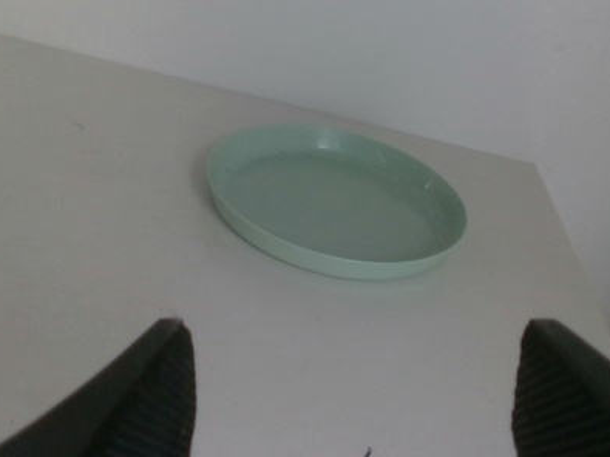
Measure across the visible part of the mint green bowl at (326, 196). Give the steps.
True size ≈ 18.1 cm
Edges: (207, 170), (462, 234)
Size in pixels = √((462 − 207)² + (234 − 170)²) = 263 px
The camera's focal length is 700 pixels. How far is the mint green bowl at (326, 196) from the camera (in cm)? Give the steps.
Depth = focal length × true size / size in pixels = 700 × 18.1 / 263 = 48.2 cm
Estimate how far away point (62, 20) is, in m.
0.637
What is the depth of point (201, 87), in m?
0.651
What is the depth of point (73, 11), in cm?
63.2
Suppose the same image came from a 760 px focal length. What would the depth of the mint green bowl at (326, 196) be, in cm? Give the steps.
Depth = focal length × true size / size in pixels = 760 × 18.1 / 263 = 52.3 cm
